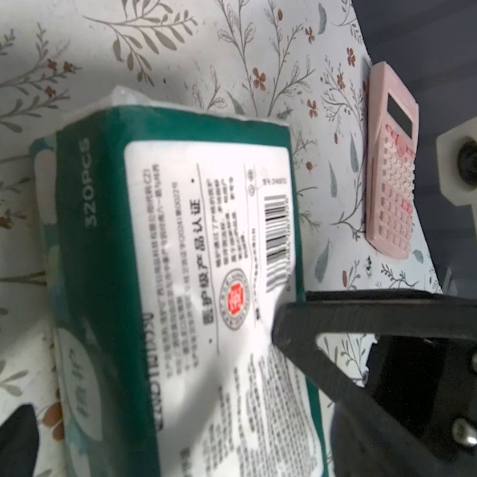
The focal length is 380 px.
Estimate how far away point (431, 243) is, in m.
0.46
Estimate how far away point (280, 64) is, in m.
0.26
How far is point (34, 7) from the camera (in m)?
0.14
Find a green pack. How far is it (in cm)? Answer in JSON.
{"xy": [166, 184], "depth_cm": 10.0}
